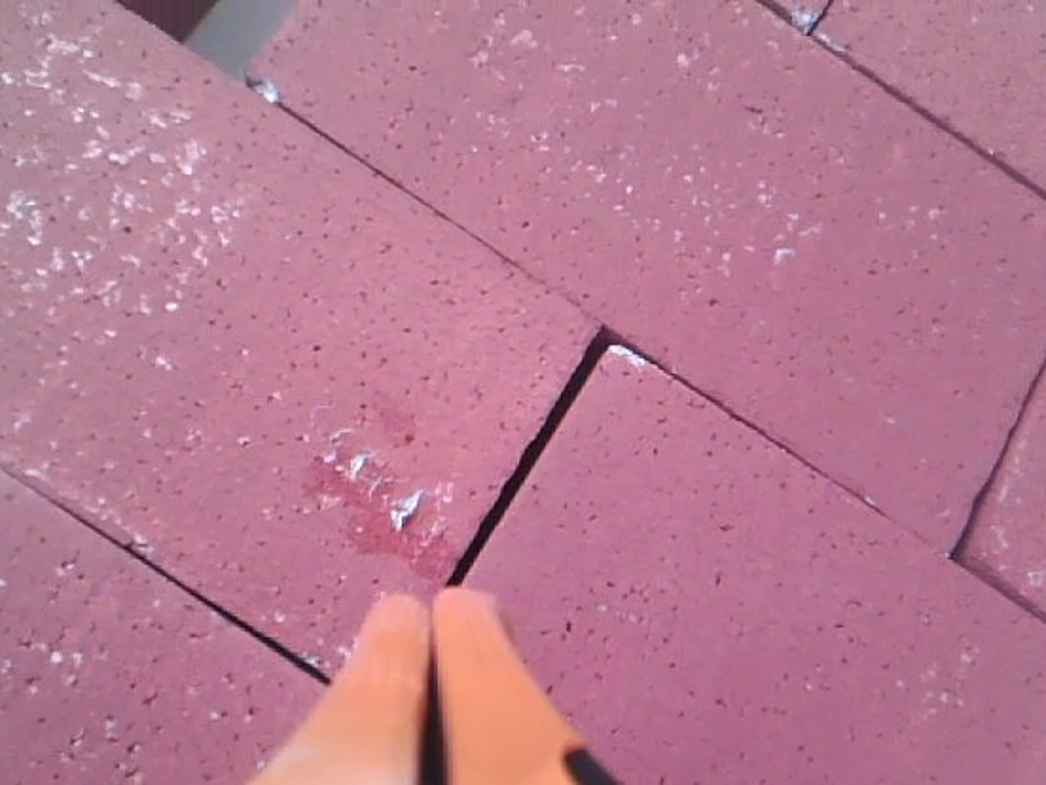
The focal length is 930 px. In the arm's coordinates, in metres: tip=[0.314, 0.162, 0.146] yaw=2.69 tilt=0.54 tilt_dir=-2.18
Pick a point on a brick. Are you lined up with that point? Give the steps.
Brick: at (804, 683)
Going straight down, the gripper lands at: (384, 622)
Error right in the picture ≈ 0.111 m
Error up in the picture ≈ -0.014 m
Picture right, in the arm's axes = (cos(yaw), sin(yaw)) = (cos(2.69), sin(2.69)) = (-0.900, 0.436)
Picture up, in the arm's axes = (-sin(yaw), cos(yaw)) = (-0.436, -0.900)
Move = error right * picture right + error up * picture up = 0.111 * (-0.900, 0.436) + (-0.014) * (-0.436, -0.900) = (-0.094, 0.061) m
Goal = tip + move = (0.314, 0.162) + (-0.094, 0.061) = (0.220, 0.223) m
Distance to move = sqrt((-0.094)^2 + 0.061^2) = 0.112 m
Lined up (within 0.02 m)? 0.112 >= 0.02, so no
